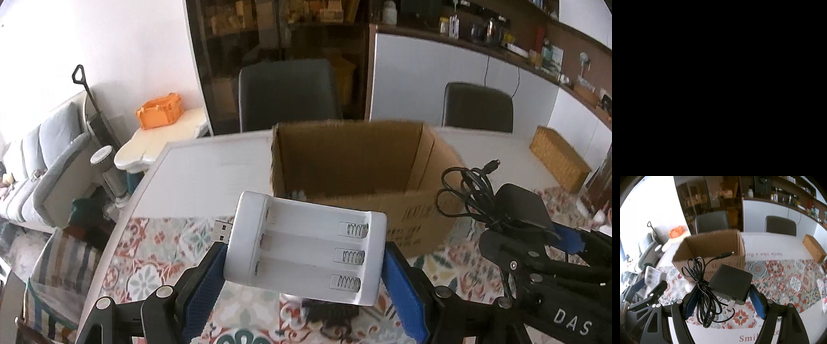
The distance from the camera to the spot at pixel (727, 290) is 9.5 cm.
Judging by eye, the black power adapter located at (731, 284) is 9.9 cm from the camera.
The estimated distance from the black power adapter located at (731, 284) to the spot at pixel (727, 290) is 1.0 cm.
Of the spot at pixel (684, 261) and the spot at pixel (670, 268), the shallower in depth is the spot at pixel (684, 261).
